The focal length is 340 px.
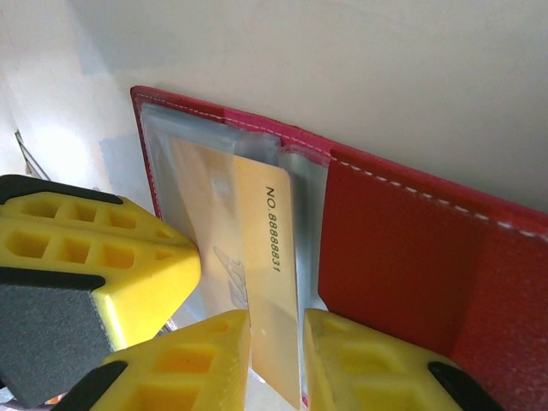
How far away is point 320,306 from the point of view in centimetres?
9.2

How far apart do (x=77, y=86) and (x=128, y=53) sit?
0.097 metres

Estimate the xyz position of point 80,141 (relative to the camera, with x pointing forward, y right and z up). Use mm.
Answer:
(254, -146, 49)

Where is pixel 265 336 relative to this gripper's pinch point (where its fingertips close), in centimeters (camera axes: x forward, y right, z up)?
(1.8, -0.4, -1.0)

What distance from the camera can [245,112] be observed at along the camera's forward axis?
0.307ft

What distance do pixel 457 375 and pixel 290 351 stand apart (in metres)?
0.056

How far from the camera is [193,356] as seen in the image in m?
0.072

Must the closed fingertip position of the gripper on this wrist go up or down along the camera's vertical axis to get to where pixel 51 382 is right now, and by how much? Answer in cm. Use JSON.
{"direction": "down", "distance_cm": 2.2}

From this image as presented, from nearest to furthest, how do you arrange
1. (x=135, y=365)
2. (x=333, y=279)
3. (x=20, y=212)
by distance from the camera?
1. (x=135, y=365)
2. (x=333, y=279)
3. (x=20, y=212)

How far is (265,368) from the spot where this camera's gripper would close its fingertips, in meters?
0.039

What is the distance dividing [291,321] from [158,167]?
0.074m

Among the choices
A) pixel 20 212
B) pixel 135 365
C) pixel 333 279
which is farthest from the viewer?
pixel 20 212

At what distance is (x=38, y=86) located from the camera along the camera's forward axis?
0.974 feet

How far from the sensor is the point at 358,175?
6.9cm

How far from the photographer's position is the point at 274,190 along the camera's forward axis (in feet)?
0.265

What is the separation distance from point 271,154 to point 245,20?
0.111ft

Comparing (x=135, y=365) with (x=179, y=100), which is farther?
(x=179, y=100)

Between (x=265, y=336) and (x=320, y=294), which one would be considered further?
(x=265, y=336)

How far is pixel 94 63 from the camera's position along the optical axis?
17.1 cm

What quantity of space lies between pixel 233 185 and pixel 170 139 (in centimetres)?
3.4

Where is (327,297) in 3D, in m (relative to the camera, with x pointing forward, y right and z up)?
(0.087, 0.014, -0.024)

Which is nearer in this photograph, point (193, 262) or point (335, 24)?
point (335, 24)

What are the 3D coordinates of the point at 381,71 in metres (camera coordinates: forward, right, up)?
(0.062, 0.020, 0.025)

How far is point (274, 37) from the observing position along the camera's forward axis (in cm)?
7.8

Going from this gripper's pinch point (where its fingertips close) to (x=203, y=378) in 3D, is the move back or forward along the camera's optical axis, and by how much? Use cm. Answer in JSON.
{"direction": "back", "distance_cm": 3.5}

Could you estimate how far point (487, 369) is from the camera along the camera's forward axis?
0.061 metres
